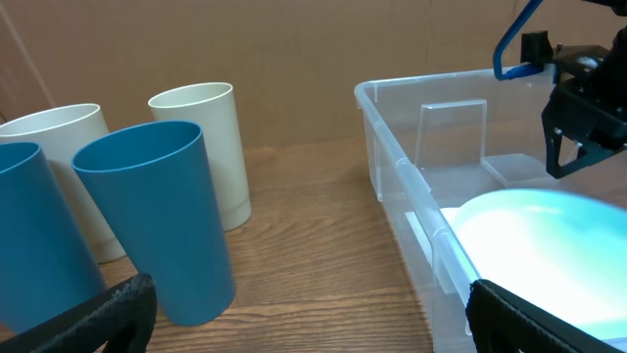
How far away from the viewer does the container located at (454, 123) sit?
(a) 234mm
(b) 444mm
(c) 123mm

b

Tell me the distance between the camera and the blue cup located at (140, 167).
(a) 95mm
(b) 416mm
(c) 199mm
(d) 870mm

c

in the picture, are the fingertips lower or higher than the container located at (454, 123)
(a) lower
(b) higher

a

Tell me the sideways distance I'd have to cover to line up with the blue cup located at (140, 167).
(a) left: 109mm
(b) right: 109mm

a

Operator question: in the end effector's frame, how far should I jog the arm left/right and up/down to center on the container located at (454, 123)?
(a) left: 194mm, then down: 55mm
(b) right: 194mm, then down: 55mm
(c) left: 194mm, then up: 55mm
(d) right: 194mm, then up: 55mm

b

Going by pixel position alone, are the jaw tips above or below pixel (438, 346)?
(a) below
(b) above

b

